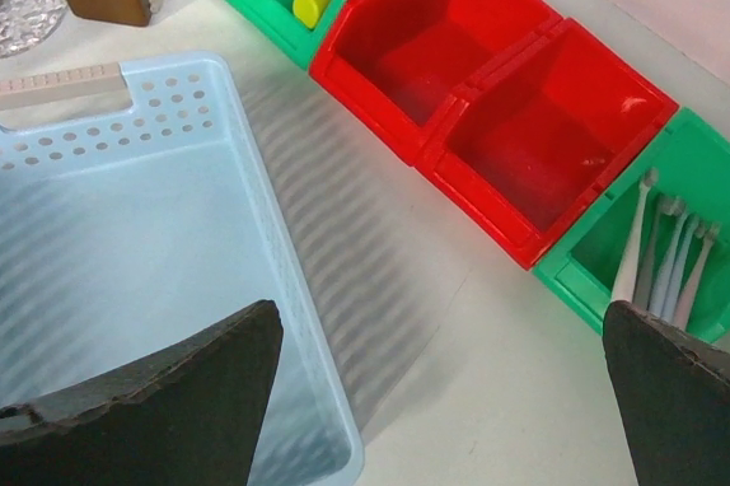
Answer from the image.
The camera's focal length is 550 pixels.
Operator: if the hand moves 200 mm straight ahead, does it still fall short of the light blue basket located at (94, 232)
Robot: no
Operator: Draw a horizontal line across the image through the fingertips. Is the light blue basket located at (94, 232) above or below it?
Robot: above
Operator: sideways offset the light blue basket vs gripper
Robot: 242 mm left
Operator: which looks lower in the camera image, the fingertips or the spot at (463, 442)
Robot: the spot at (463, 442)
